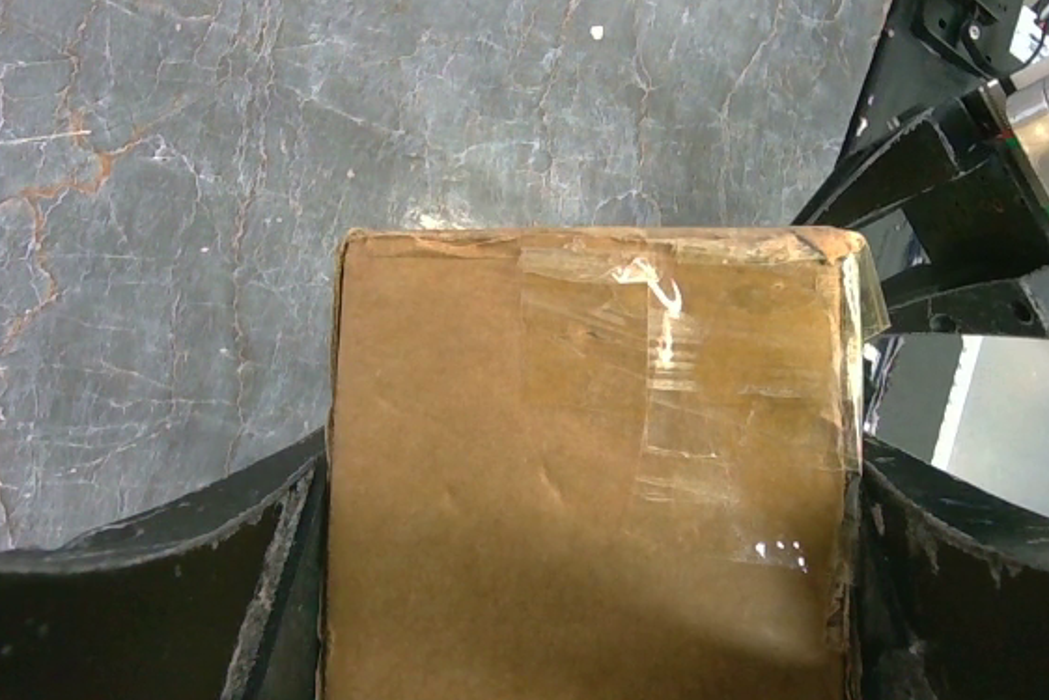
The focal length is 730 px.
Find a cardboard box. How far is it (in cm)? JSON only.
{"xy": [594, 428], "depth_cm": 9.4}
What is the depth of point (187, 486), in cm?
27.1
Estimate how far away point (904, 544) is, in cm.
8.1
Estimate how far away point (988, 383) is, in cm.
43.3
